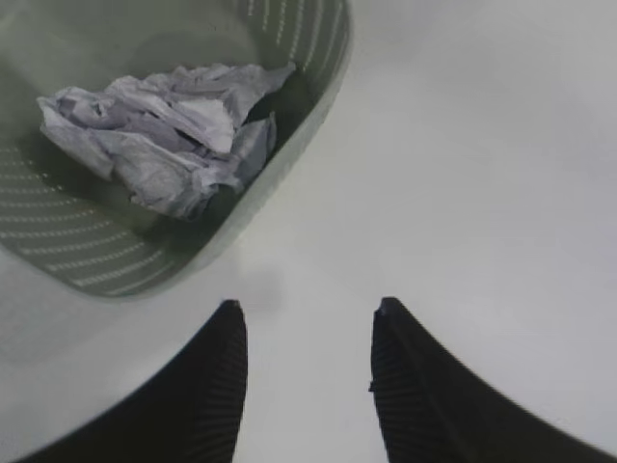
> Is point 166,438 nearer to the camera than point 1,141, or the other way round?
point 166,438
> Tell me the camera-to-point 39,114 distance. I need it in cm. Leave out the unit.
26.3
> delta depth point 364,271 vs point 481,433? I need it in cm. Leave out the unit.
18.6
